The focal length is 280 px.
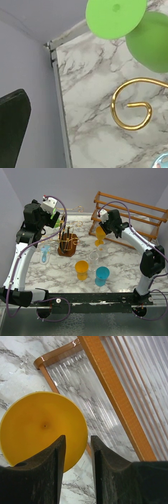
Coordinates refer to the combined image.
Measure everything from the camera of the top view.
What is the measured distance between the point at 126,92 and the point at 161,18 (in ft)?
0.768

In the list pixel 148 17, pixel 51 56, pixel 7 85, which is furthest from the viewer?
pixel 51 56

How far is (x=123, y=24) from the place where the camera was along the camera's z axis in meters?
0.289

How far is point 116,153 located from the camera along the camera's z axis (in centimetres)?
54.9

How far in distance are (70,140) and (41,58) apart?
0.233 m

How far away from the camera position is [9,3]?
62.6 cm

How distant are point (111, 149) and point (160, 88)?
0.153 m

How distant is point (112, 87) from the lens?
0.596 metres

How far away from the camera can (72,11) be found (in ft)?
2.215

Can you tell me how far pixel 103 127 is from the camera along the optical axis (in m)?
0.582

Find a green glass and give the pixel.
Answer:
(156, 43)

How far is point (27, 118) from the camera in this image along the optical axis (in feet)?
0.503

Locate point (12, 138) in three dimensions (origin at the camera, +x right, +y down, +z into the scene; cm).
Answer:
(-3.1, 2.4, 13.3)

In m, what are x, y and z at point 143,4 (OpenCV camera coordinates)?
(0.061, -0.082, 0.279)

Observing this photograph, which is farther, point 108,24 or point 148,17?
point 148,17

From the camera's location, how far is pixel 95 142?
58.2 centimetres

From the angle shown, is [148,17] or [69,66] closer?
[148,17]

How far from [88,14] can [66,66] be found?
37.4 centimetres
